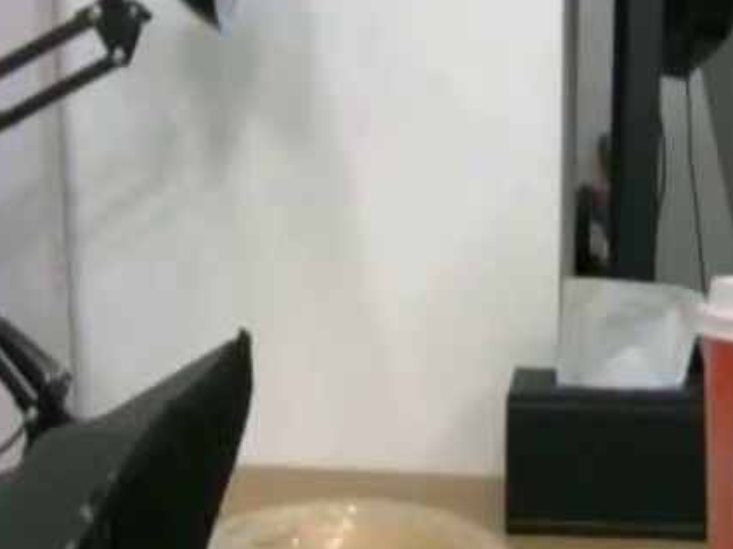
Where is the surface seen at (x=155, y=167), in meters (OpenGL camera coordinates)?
(-0.222, 0.084, -0.966)

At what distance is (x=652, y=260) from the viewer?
94.8 centimetres

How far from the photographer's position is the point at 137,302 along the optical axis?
0.978 meters

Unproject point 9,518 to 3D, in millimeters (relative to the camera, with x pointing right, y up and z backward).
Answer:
(-39, -21, -100)

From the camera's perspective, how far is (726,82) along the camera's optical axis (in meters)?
1.874

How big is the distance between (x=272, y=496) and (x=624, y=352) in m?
0.359

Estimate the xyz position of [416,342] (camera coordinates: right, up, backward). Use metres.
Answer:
(0.054, -0.054, -0.891)

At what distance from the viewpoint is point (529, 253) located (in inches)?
33.69

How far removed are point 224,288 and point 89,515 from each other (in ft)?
2.819

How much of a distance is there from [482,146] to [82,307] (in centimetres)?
46.8

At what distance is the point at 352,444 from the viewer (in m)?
0.913

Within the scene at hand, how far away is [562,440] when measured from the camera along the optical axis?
700mm

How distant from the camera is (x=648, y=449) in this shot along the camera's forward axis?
2.243 feet

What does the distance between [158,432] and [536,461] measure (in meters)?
0.627

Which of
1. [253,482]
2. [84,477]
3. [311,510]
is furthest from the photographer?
[253,482]

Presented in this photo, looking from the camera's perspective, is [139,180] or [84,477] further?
[139,180]

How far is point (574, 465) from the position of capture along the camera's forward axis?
27.51 inches

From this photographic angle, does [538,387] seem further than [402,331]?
No

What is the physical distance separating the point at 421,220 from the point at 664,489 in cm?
33.4

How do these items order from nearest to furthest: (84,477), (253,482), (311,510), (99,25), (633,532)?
(84,477) → (311,510) → (633,532) → (99,25) → (253,482)

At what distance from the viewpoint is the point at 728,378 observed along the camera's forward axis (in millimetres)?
376

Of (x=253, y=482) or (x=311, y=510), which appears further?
(x=253, y=482)

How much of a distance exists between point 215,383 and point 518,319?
0.756 m
